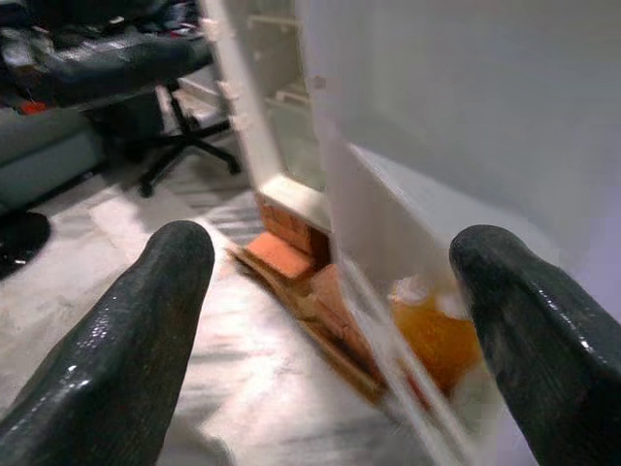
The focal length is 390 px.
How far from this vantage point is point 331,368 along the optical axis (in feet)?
2.992

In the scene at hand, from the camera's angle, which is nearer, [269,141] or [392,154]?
[392,154]

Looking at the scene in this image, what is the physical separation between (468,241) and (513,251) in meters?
0.013

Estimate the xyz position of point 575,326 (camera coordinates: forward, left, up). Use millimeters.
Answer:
(63, -43, -16)

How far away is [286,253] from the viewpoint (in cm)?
110.1

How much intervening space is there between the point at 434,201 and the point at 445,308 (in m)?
0.141

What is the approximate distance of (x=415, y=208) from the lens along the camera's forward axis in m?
0.347

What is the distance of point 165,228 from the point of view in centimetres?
9.6

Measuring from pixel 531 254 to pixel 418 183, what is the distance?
0.302 m

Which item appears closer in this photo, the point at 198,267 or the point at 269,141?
the point at 198,267

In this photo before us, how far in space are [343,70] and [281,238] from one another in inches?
29.19

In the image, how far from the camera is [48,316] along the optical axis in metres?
1.149

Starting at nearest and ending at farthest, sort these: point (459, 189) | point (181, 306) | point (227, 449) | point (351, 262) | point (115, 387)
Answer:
point (115, 387), point (181, 306), point (459, 189), point (351, 262), point (227, 449)

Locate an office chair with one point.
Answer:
[178,105]

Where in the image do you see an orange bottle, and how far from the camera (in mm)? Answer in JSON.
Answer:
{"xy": [431, 335], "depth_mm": 446}

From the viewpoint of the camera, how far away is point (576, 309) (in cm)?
6.5

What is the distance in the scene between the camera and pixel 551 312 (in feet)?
0.218

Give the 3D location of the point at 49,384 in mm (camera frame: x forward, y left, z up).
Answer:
(55, 37, -22)

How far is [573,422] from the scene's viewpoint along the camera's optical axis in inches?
2.44
